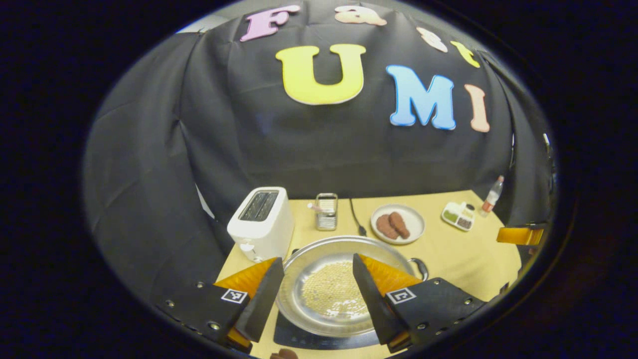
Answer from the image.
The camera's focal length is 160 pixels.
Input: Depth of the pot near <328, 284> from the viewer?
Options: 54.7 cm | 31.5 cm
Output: 31.5 cm
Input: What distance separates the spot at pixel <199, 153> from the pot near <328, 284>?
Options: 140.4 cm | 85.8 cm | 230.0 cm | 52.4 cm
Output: 85.8 cm
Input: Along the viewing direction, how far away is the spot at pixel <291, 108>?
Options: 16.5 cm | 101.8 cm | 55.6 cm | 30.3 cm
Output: 55.6 cm
